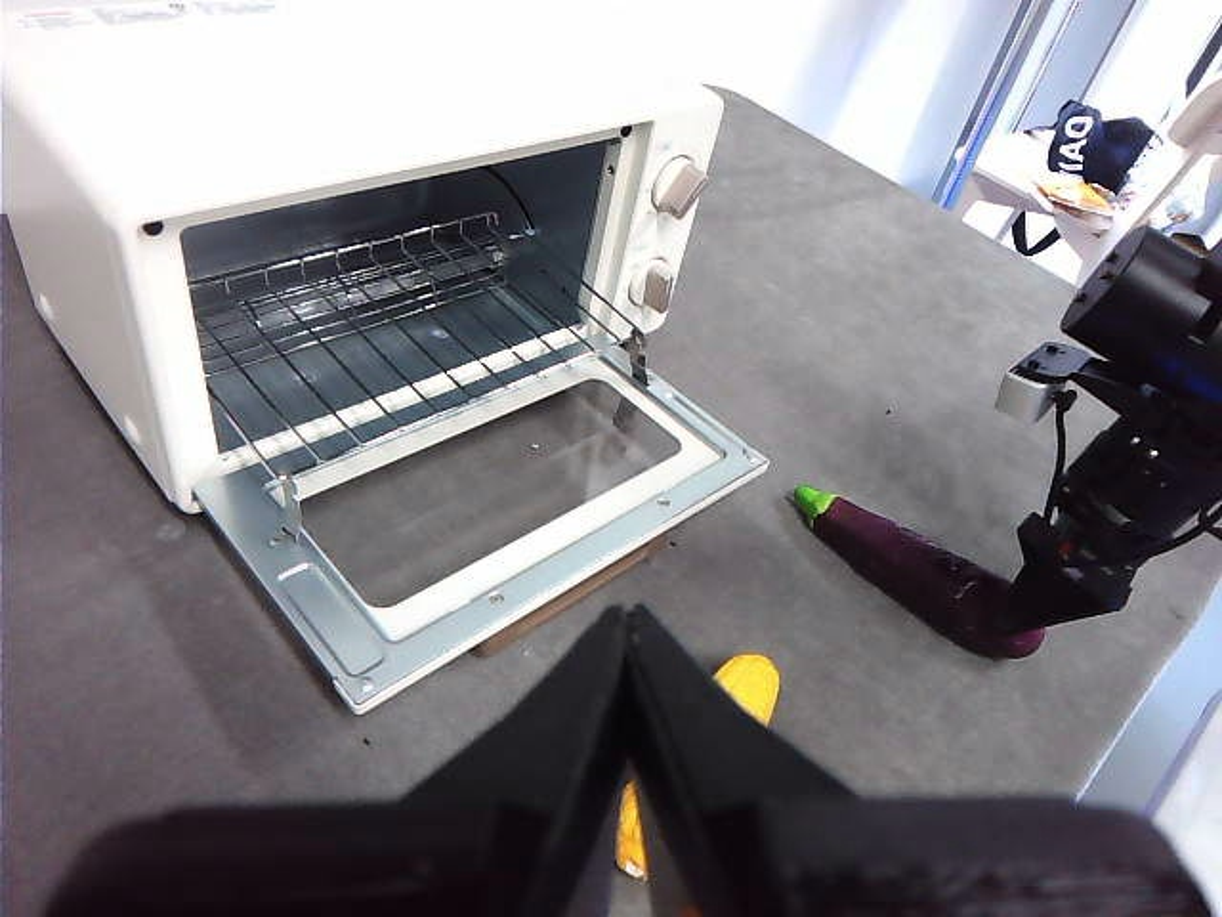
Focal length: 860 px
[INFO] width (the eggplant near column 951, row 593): 43 mm.
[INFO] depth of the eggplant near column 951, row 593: 519 mm.
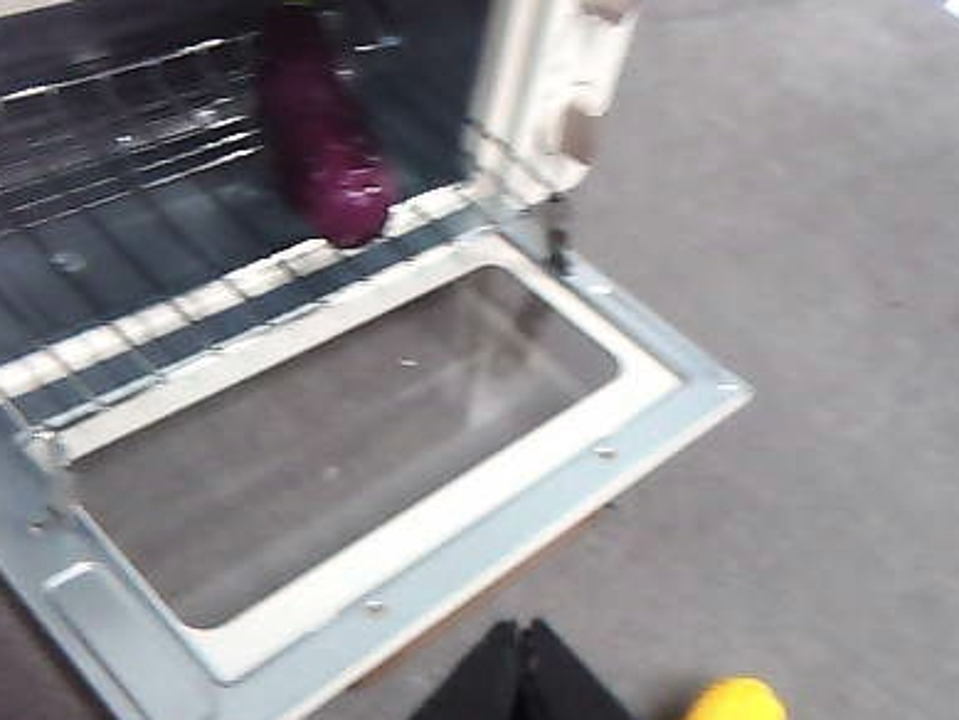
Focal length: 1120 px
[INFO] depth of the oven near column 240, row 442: 476 mm.
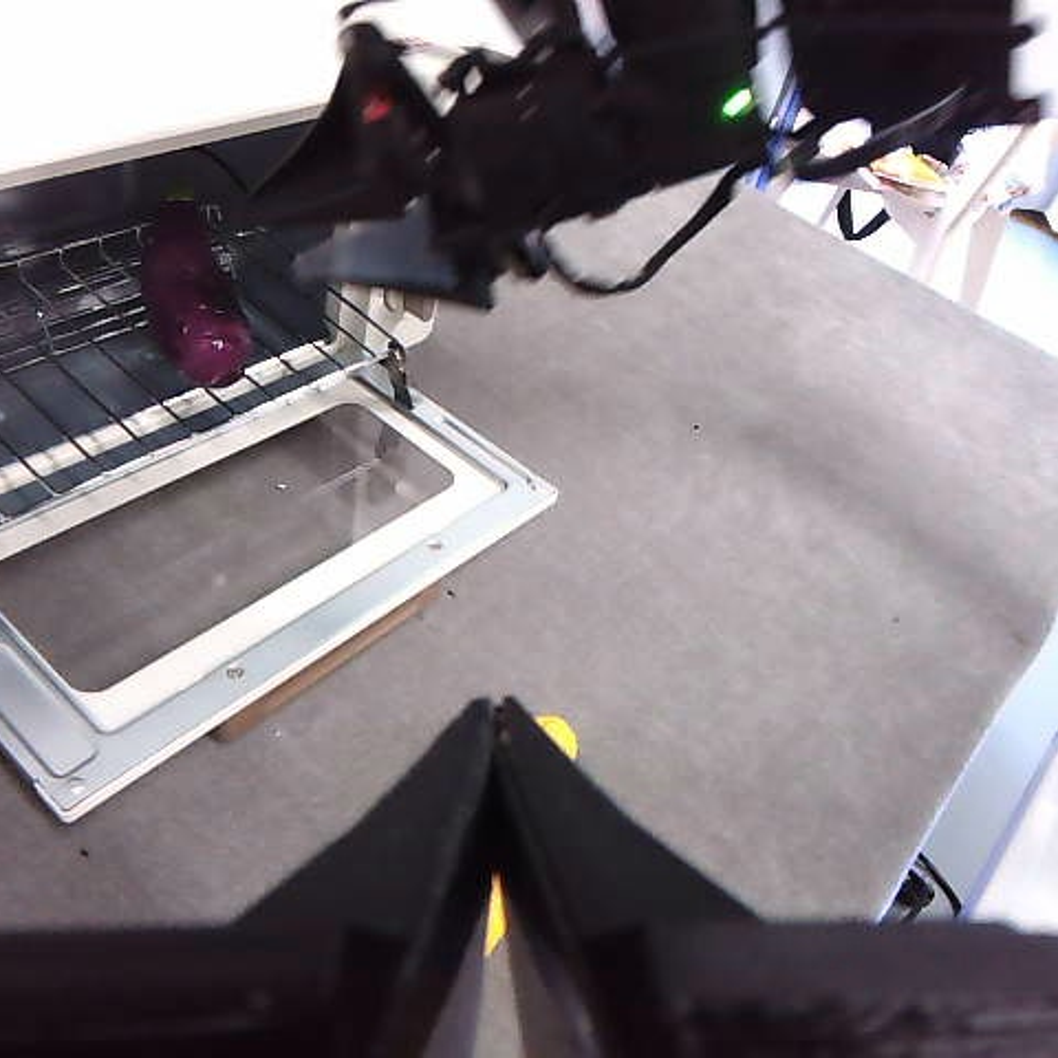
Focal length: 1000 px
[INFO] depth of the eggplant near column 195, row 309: 523 mm.
